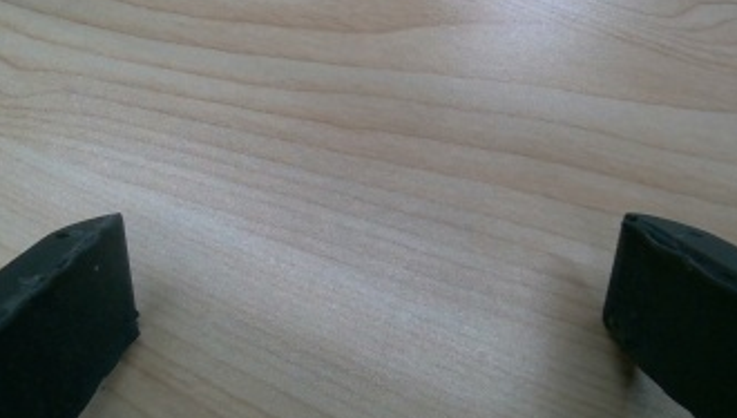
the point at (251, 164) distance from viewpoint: 11.2 centimetres
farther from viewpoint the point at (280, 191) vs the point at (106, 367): the point at (280, 191)
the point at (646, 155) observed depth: 12.0 centimetres
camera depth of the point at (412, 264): 10.4 centimetres
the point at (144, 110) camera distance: 11.7 centimetres
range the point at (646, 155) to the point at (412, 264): 6.4 centimetres
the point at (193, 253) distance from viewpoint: 10.2 centimetres
